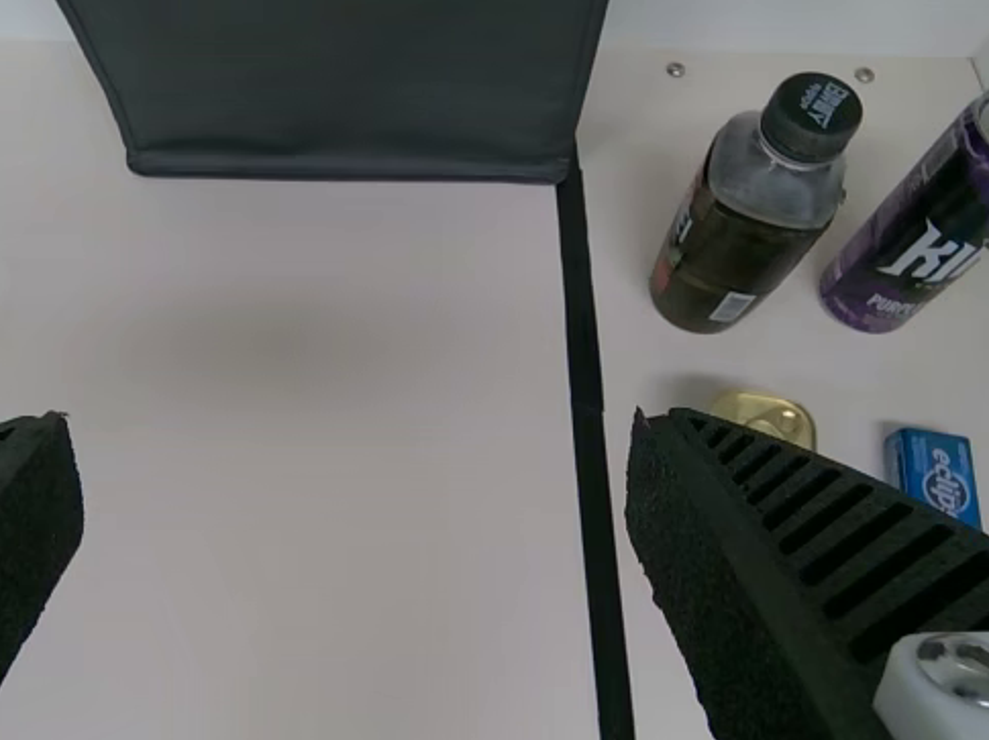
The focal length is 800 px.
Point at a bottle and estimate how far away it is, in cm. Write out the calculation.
Position in the image: (765, 194)
Edges: (699, 173), (820, 234)
Size in the image = sqrt((820 - 699)**2 + (234 - 173)**2) = 136 px
Actual size ~ 6.6 cm
Depth = focal length * actual size / size in the image = 800 * 6.6 / 136 = 38.8 cm
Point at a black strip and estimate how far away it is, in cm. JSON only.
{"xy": [594, 535], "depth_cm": 44.5}
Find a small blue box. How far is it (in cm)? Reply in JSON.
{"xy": [928, 463], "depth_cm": 43.3}
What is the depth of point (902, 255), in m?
0.434
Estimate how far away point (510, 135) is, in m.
0.515
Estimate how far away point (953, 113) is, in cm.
58.1
